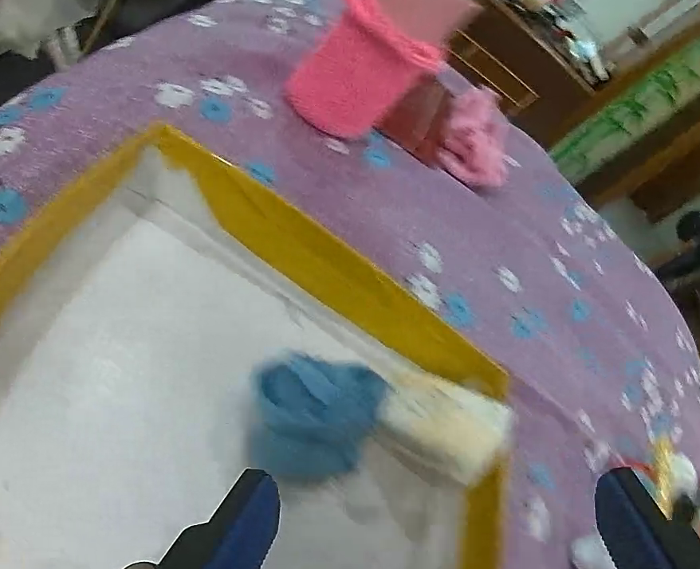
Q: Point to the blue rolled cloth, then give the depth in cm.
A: (311, 429), 18 cm
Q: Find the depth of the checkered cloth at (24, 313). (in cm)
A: Not visible
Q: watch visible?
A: No
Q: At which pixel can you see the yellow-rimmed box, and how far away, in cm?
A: (303, 233), 24 cm
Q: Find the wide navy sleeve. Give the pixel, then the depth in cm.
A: Not found
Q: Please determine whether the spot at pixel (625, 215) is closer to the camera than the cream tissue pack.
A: No
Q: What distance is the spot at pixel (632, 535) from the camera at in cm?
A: 8
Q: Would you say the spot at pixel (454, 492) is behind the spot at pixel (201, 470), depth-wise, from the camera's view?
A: Yes
